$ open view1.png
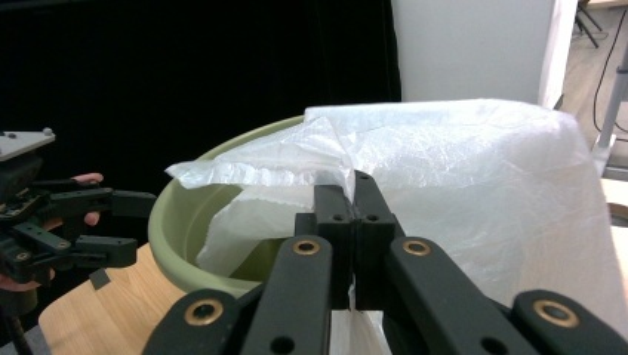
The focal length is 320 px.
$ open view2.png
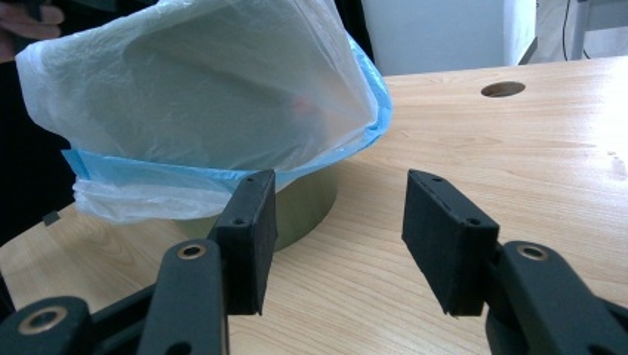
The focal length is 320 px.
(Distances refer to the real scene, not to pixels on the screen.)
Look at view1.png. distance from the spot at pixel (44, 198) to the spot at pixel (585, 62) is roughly 365 centimeters
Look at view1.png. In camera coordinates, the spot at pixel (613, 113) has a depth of 145 centimeters.
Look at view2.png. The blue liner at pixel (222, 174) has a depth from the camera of 21 centimeters.
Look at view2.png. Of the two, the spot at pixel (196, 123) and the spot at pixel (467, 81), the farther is the spot at pixel (467, 81).
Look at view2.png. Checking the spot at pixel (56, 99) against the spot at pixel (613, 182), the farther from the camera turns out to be the spot at pixel (613, 182).
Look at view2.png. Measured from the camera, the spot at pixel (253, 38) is 19 centimeters away.
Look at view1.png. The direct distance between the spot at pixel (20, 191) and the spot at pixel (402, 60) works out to 192 centimeters.
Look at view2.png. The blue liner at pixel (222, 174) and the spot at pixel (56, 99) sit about 10 centimeters from each other.
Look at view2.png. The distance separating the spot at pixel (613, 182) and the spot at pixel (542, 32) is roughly 272 centimeters.
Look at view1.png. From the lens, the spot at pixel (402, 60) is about 187 centimeters away.
